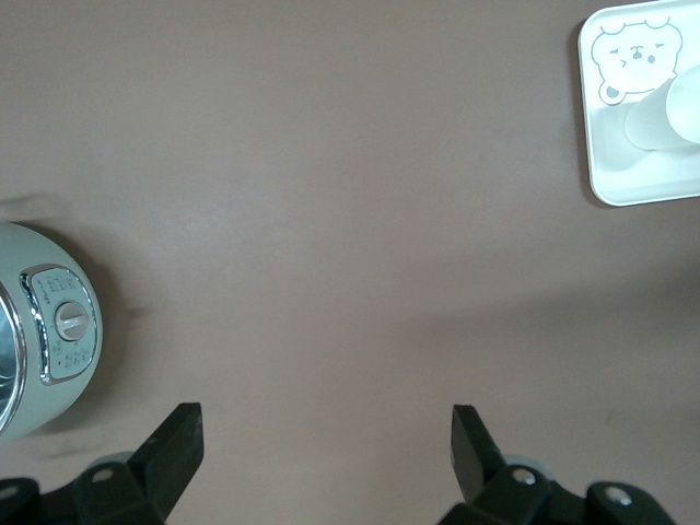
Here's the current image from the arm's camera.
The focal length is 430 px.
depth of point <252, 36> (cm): 49
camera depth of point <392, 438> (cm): 52
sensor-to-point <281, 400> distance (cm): 52
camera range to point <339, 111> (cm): 49
